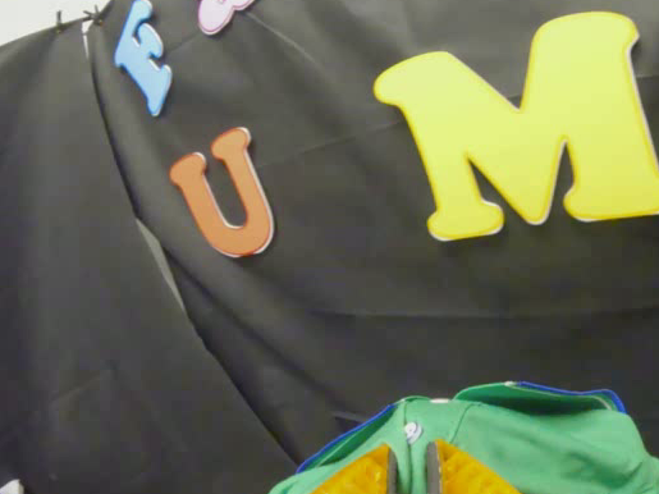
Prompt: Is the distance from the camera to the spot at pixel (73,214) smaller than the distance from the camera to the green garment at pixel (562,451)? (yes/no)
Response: No.

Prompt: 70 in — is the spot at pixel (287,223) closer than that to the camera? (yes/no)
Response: Yes.

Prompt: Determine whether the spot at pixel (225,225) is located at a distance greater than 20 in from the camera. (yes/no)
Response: Yes.

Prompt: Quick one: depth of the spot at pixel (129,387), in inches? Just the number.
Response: 38.7

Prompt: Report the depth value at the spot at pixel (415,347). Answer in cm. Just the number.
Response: 78.0

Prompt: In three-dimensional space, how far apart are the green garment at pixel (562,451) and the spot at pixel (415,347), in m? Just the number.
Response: 0.708

